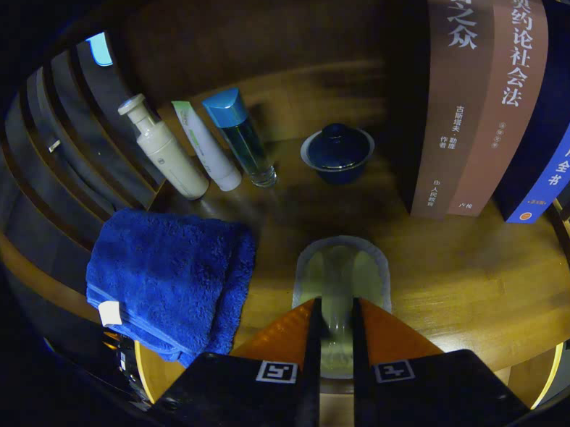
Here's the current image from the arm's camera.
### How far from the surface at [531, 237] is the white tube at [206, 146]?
It comes to 372 millimetres.

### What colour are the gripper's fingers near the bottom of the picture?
They are orange and black.

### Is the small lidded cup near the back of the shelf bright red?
No, the lidded cup is dark blue.

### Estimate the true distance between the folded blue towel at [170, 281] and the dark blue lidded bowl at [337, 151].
Best guess: 207 millimetres.

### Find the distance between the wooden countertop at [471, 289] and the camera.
It's 145 millimetres away.

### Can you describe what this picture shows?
A gripper reaches over a wooden surface holding a folded towel, a few toiletry bottles and tubes, a lidded cup, an oval dish-like item and some upright books with Chinese titles.

